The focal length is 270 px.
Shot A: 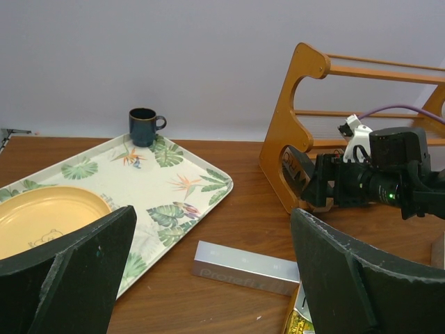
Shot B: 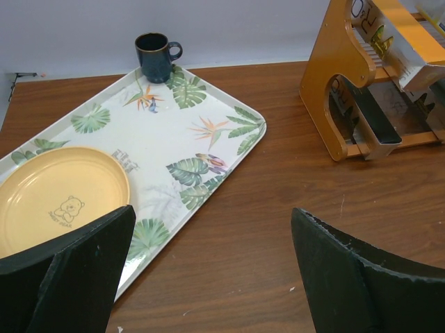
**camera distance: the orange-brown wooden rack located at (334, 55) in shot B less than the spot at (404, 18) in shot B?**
nope

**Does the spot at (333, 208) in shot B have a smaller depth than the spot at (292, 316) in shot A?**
nope

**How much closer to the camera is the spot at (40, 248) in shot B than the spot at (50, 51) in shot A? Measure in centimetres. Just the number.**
47.8

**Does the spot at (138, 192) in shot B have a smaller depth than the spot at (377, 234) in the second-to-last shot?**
yep

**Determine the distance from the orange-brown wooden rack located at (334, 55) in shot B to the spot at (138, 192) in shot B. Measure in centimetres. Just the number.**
38.1

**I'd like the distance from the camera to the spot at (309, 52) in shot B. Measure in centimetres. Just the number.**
64.4

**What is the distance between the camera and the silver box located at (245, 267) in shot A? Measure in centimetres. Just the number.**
42.2

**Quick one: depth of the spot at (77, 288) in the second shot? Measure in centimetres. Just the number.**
9.2

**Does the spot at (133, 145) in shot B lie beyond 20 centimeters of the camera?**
yep

